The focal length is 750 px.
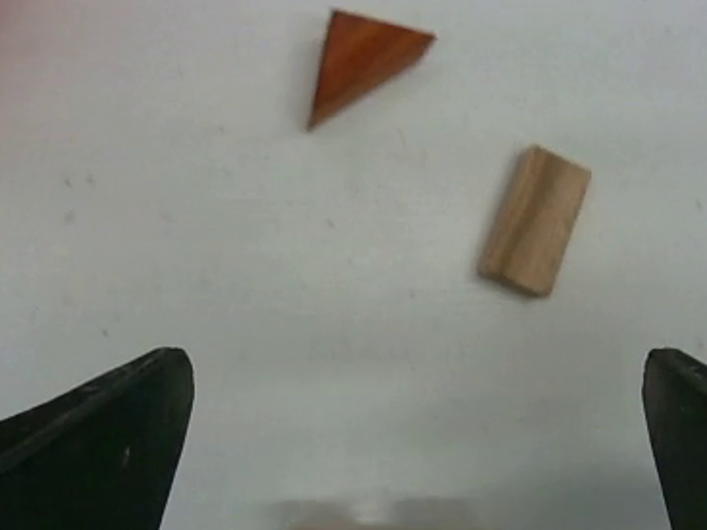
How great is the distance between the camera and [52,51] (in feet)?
0.990

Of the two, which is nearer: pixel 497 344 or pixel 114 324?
pixel 114 324

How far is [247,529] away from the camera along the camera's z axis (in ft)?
0.964

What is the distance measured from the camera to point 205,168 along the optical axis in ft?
1.004

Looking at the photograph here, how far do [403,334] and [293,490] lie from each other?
75 mm

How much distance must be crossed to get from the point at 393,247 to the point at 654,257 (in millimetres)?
123

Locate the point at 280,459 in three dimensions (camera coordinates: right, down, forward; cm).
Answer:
(-2.8, 7.6, 29.8)

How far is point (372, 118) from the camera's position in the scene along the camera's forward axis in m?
0.319

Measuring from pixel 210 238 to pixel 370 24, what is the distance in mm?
104

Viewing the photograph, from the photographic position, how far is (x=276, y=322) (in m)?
0.304

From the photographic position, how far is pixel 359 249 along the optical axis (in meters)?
0.312

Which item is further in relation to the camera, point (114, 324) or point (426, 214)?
point (426, 214)

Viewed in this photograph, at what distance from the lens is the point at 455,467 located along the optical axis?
309 mm

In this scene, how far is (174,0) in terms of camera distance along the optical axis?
31.1 cm

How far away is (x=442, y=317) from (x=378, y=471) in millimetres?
68

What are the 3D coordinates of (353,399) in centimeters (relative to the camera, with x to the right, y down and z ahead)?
(0.1, 5.4, 30.5)

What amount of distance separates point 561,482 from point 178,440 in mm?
215

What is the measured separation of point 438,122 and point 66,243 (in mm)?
155

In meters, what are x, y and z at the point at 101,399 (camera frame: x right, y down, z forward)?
(-0.038, 0.020, 0.118)

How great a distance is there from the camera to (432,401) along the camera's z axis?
31.0 cm
